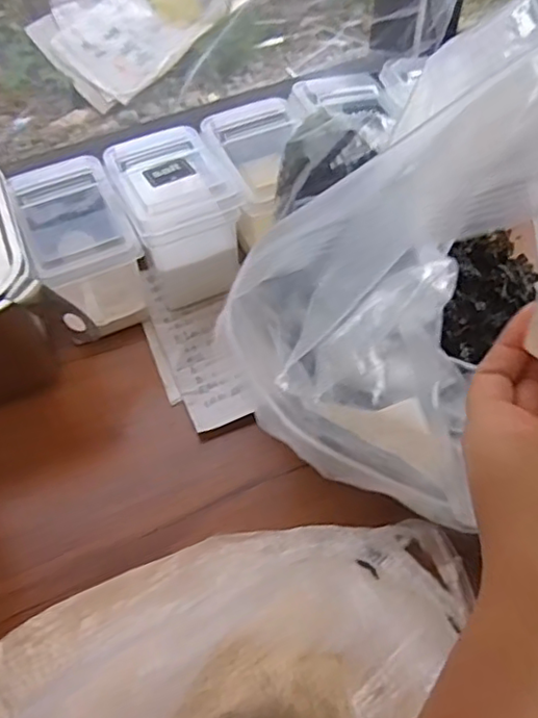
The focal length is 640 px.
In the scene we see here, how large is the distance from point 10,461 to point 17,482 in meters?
0.018

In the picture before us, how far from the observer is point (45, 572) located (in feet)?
1.636

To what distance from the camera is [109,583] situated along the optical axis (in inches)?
15.66

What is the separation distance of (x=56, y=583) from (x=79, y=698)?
20.6 centimetres

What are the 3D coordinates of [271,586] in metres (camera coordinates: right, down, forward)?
(0.001, 0.114, 0.314)

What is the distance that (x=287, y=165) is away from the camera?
1.491 ft

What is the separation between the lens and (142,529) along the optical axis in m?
0.511

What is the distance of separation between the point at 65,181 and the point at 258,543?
330mm

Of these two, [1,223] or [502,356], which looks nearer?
[502,356]

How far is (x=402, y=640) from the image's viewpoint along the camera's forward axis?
0.303 metres

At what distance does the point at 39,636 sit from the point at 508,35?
1.272ft

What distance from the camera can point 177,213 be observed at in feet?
1.569

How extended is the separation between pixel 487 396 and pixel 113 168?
0.356 metres

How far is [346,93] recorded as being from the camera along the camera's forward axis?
0.544 m

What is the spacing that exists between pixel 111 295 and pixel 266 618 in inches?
12.37

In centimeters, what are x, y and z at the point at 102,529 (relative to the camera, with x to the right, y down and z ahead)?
(-13.6, 13.9, 51.4)

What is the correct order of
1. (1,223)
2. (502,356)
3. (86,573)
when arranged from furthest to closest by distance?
(86,573) → (1,223) → (502,356)

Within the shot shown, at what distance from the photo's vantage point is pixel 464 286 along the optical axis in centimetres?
43.6

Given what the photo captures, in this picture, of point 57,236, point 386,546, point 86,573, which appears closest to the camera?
point 386,546

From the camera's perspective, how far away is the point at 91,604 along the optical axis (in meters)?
0.384

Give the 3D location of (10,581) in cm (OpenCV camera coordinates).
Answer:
(-20.2, 17.4, 49.0)

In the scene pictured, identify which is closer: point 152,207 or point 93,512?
point 152,207
